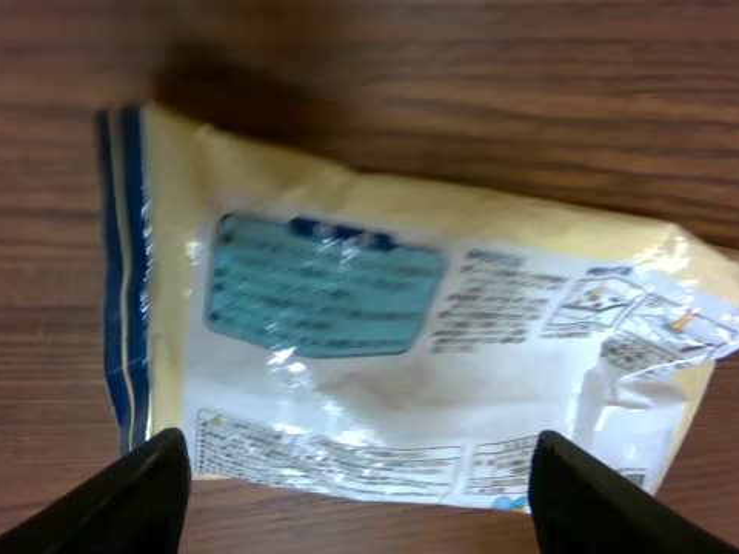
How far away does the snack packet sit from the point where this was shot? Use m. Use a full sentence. The snack packet is at a depth of 0.159 meters.
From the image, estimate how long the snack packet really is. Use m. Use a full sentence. The object referred to as the snack packet is roughly 0.226 meters long.
